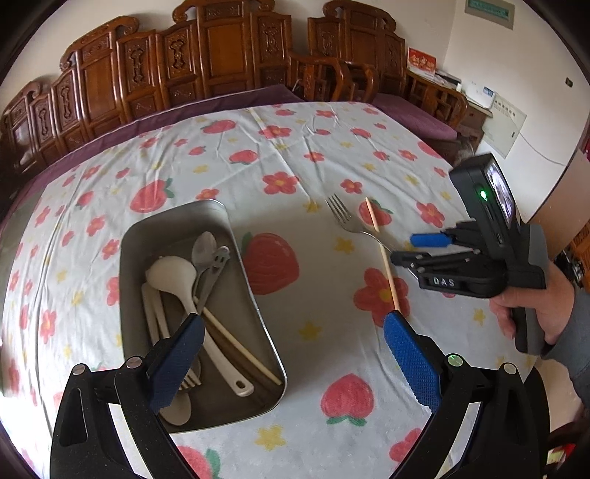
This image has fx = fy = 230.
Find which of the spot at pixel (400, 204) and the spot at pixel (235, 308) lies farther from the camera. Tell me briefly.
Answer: The spot at pixel (400, 204), by depth.
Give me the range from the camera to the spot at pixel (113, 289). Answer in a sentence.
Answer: The depth is 21.1 cm.
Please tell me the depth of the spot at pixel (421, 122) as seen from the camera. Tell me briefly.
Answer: Depth: 80.2 cm.
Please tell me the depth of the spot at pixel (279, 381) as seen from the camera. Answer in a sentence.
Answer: I'd say 17.3 cm.
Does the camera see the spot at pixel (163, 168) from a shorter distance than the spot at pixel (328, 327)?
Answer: Nope.
